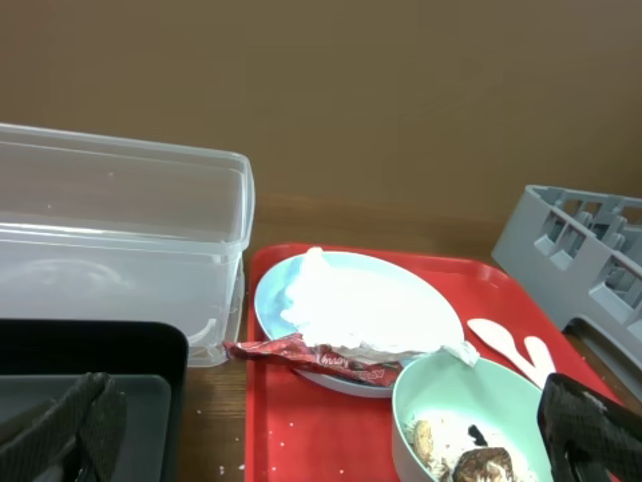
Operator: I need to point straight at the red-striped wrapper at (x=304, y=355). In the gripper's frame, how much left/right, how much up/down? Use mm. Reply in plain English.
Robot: The sideways and vertical offset from the gripper's axis to the red-striped wrapper at (x=304, y=355) is 18 mm to the left and 123 mm down.
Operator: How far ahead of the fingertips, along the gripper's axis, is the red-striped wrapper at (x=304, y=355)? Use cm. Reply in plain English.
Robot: Moving straight along its axis, the tool tip reaches the level of the red-striped wrapper at (x=304, y=355) after 15.6 cm.
